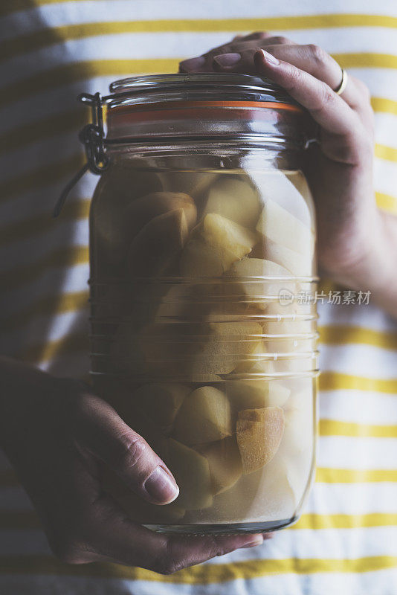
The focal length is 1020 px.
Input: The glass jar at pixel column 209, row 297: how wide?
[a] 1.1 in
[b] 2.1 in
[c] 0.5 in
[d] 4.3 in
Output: [d] 4.3 in
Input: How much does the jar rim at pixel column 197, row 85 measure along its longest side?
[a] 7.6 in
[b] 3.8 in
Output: [b] 3.8 in
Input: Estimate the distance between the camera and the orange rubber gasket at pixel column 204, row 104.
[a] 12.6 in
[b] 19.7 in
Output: [b] 19.7 in
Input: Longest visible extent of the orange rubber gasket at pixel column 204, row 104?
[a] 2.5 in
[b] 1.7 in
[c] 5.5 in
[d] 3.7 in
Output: [d] 3.7 in
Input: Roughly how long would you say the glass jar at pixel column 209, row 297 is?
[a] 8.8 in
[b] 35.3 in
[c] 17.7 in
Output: [a] 8.8 in
